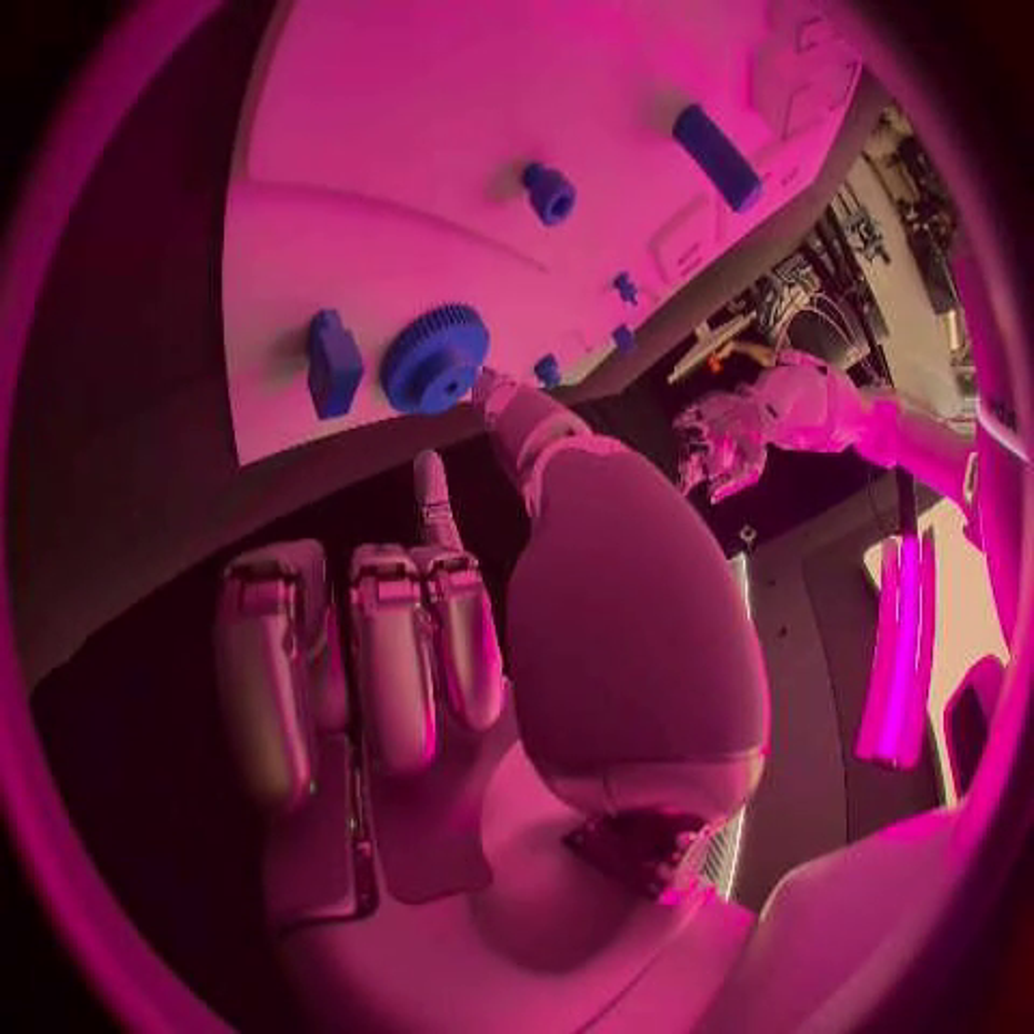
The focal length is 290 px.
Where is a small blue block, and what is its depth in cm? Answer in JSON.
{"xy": [332, 360], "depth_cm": 7.8}
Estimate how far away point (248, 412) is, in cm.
9.1
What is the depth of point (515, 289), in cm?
14.0
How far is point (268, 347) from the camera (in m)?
0.076
